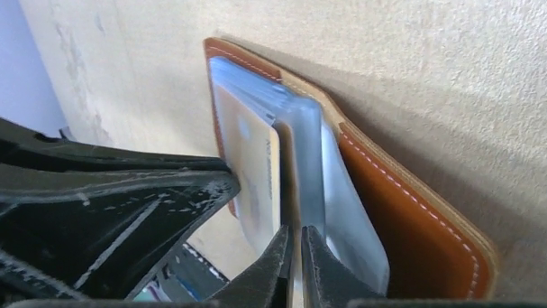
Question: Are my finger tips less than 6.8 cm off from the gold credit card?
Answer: Yes.

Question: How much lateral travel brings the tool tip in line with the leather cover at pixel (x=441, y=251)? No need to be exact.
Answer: 4 cm right, approximately.

